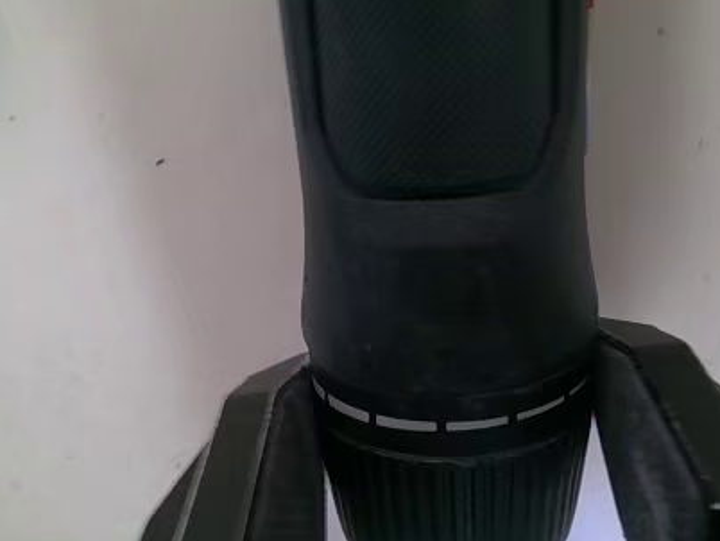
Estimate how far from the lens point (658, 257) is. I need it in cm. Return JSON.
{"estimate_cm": 11}
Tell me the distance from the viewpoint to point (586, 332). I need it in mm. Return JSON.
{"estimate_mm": 81}
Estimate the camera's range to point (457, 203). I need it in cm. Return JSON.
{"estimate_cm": 7}
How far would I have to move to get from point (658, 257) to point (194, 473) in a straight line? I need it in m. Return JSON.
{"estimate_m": 0.08}
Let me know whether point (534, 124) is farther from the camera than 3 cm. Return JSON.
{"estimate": true}
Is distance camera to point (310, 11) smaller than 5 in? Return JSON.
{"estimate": true}
